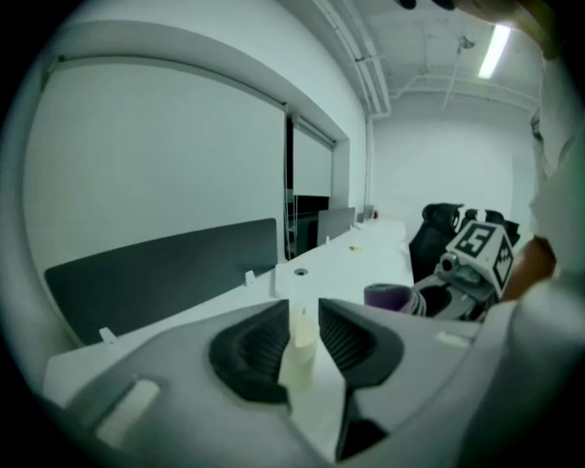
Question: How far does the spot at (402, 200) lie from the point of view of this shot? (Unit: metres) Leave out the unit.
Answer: 2.17

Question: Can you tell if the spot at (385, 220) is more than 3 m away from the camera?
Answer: No.

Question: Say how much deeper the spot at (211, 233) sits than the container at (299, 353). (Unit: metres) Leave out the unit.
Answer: 0.24

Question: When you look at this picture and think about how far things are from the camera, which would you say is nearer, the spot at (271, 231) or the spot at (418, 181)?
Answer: spot at (271, 231)

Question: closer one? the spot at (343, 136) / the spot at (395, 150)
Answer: spot at (343, 136)

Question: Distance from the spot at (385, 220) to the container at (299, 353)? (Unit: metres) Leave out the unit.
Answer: 2.58

